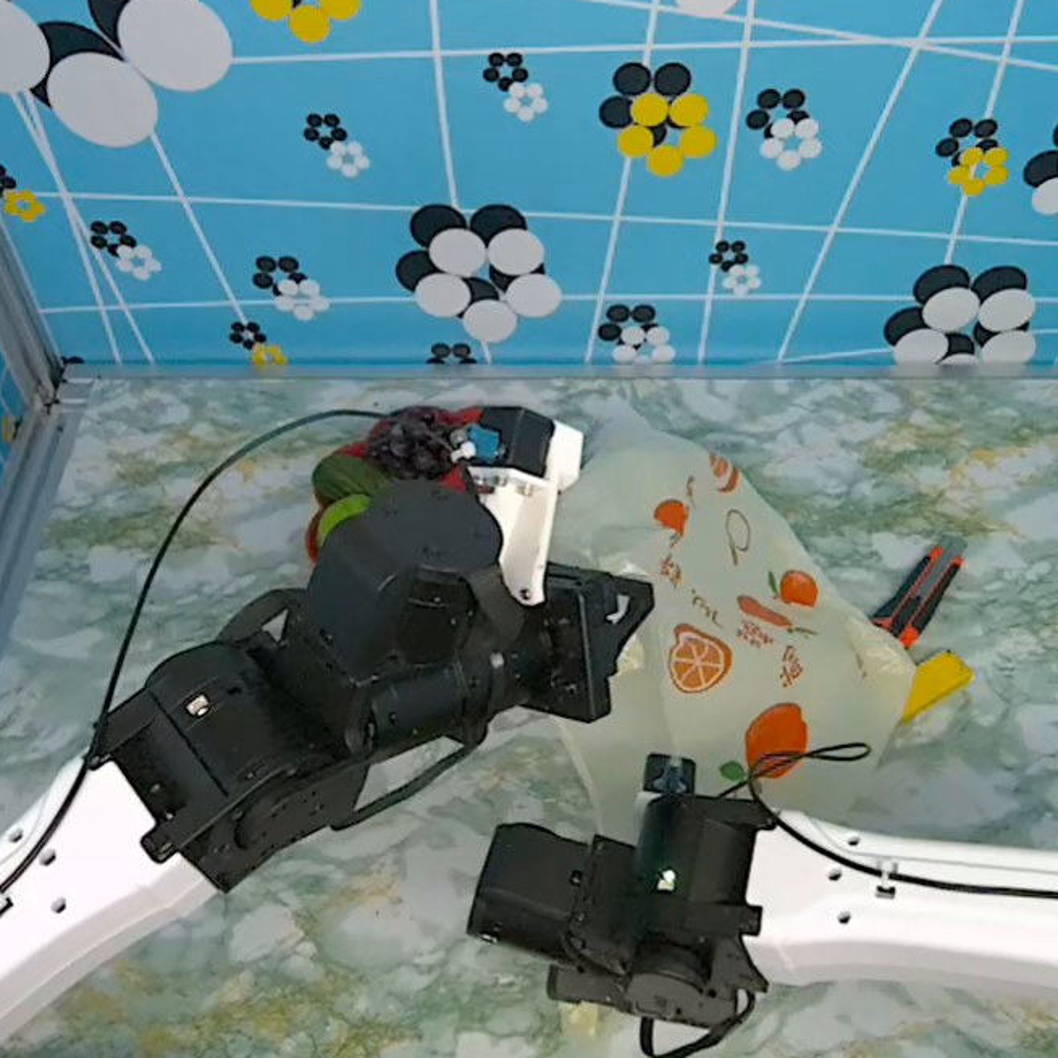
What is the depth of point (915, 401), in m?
1.209
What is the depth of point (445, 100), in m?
1.041
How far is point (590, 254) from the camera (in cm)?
117.1
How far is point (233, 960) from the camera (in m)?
0.863
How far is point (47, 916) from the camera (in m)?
0.421
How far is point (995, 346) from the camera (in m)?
1.246
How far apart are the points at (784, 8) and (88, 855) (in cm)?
83.3
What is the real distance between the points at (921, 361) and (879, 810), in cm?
53.3
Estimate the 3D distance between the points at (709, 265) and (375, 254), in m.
0.331
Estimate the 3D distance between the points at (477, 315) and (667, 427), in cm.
22.6
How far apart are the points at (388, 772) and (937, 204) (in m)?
0.716
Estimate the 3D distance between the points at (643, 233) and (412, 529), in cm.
74.3
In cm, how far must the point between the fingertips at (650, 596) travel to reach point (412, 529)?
21.4
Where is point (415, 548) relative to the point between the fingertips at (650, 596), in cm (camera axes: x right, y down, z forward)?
-10.8, -3.7, -18.6
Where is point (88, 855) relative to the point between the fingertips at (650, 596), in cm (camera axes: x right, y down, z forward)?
-22.4, 7.3, -21.4
